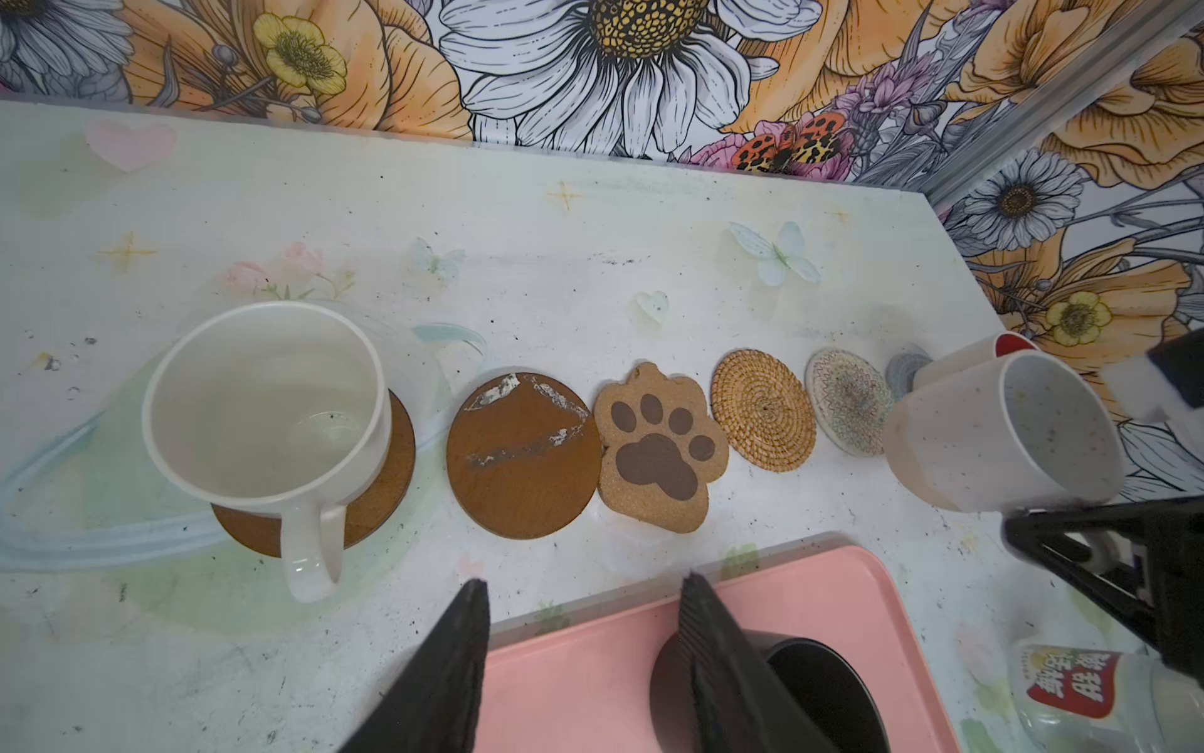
Any idea how wide the bare brown coaster at column 521, row 457 is? 10.7 cm
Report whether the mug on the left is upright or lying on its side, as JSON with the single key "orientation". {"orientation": "upright"}
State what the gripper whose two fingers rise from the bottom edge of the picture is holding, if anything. That gripper is not holding anything between its fingers.
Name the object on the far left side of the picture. It is a white mug with a handle.
